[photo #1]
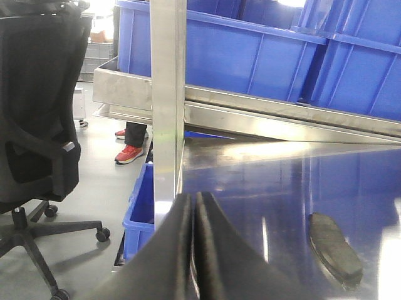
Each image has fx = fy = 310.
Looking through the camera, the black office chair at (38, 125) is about 105 cm away.
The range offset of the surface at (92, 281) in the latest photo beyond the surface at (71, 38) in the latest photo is 24 cm.
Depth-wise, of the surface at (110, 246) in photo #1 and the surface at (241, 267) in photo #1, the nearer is the surface at (241, 267) in photo #1.
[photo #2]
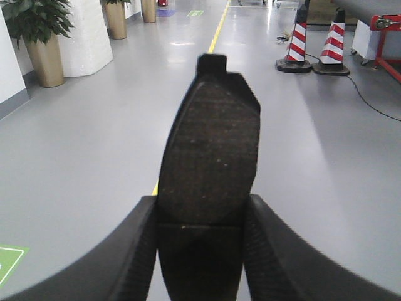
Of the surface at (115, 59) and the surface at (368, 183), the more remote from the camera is the surface at (115, 59).
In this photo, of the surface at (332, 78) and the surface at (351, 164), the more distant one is the surface at (332, 78).
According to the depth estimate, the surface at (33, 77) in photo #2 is 313 cm from the camera.
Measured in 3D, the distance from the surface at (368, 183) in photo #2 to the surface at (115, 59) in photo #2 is 314 cm.
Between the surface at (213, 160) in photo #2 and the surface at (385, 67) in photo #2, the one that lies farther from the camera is the surface at (385, 67) in photo #2.
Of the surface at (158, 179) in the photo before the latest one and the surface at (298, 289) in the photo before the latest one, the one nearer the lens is the surface at (298, 289) in the photo before the latest one.
